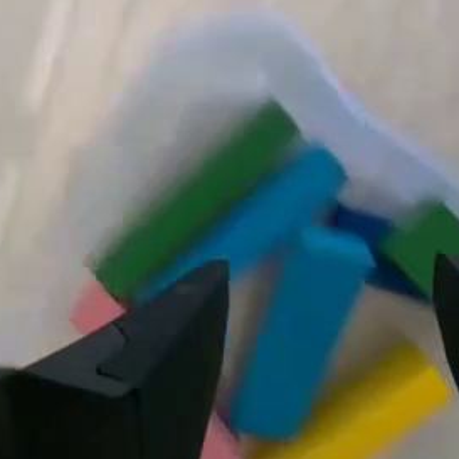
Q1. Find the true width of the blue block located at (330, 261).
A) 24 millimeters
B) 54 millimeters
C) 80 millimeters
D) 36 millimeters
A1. A

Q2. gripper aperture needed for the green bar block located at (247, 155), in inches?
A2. 0.6 inches.

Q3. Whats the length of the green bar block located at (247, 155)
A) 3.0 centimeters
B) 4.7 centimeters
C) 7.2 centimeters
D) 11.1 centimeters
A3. C

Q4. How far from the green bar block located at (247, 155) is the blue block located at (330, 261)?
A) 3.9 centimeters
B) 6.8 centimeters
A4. A

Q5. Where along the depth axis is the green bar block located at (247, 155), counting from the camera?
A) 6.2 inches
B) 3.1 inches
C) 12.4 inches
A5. A

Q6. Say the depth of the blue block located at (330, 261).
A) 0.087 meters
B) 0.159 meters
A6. B

